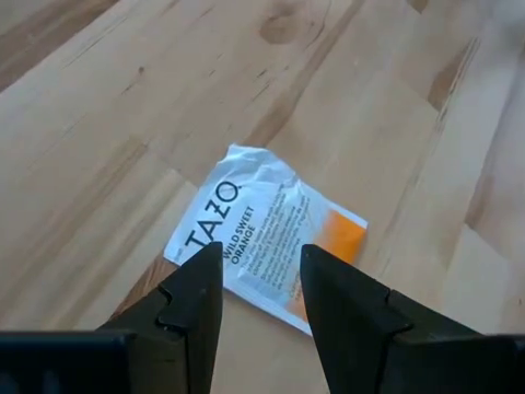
### How far away does the tea sachet sit from the point where this was shot?
It's 15.8 cm away.

